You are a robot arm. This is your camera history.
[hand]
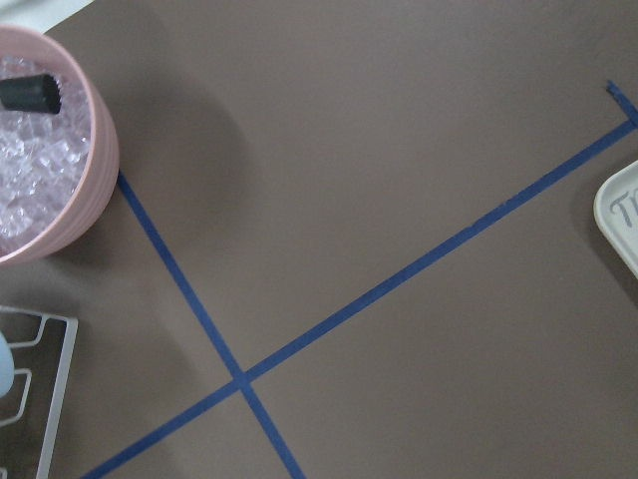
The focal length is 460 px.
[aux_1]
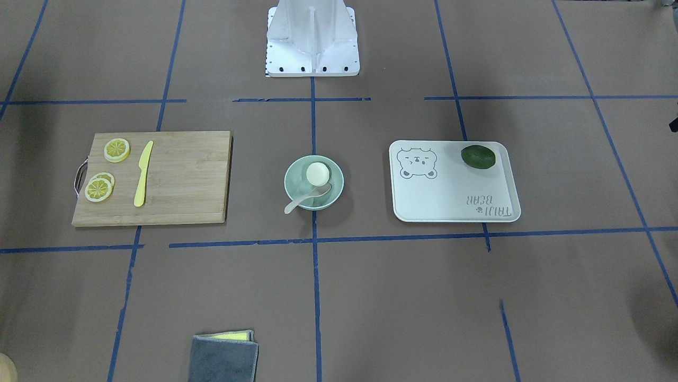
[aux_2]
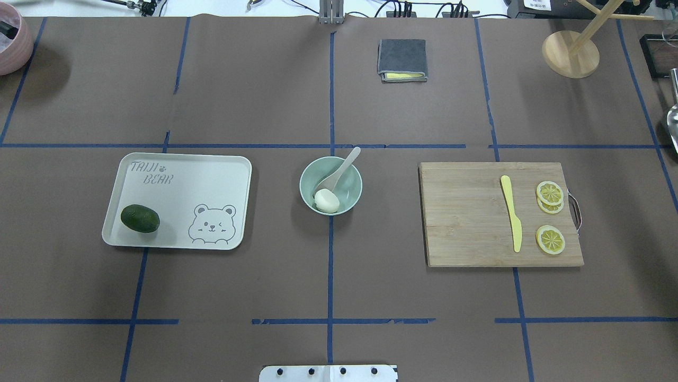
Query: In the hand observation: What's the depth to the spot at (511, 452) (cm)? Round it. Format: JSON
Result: {"answer_cm": 37}
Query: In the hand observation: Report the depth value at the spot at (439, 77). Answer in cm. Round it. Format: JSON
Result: {"answer_cm": 41}
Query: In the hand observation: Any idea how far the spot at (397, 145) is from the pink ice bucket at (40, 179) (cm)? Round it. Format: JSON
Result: {"answer_cm": 30}
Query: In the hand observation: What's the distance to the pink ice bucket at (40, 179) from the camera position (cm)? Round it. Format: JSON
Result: {"answer_cm": 38}
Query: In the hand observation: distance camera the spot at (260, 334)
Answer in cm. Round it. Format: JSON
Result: {"answer_cm": 38}
